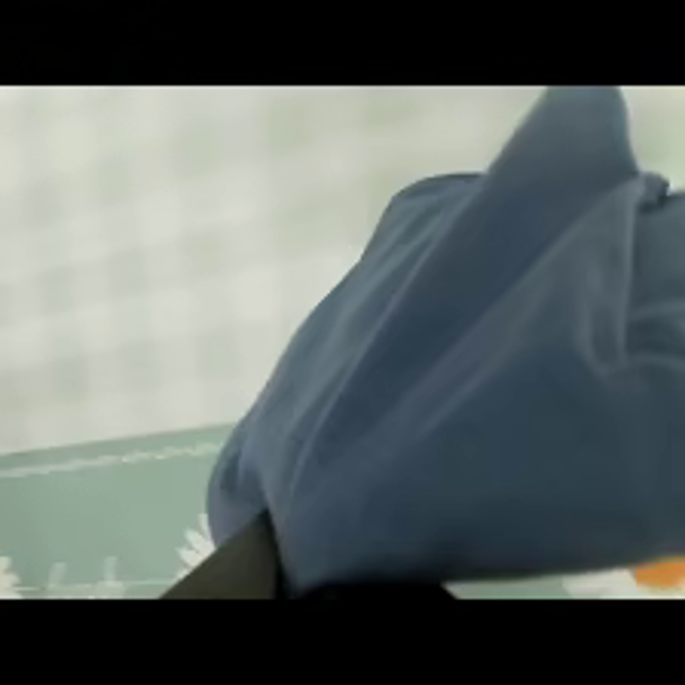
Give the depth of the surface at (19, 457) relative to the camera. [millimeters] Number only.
679
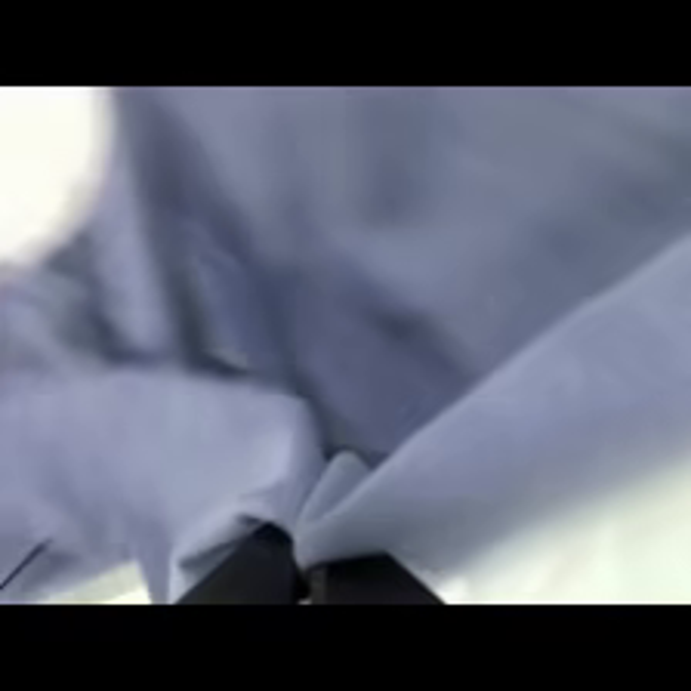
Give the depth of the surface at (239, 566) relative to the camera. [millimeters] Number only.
148
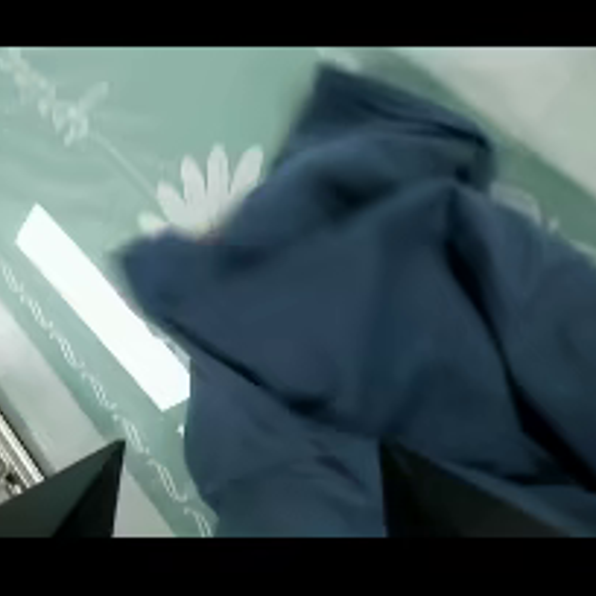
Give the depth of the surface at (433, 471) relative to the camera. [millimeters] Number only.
170
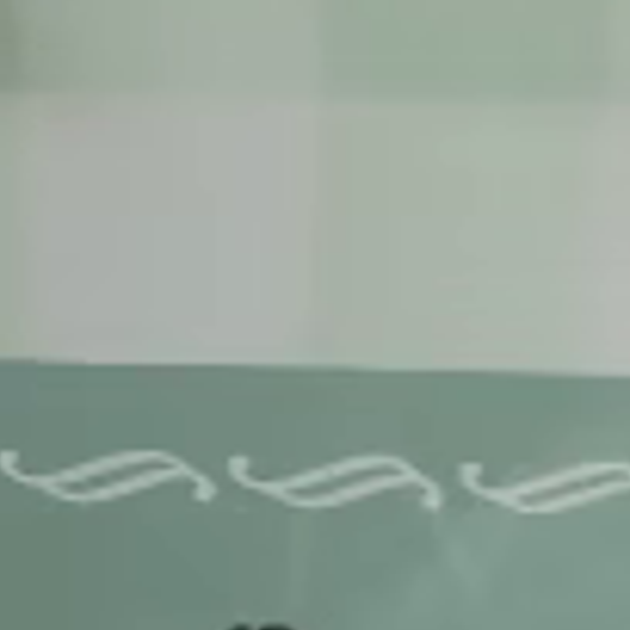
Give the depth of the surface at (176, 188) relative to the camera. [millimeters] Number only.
219
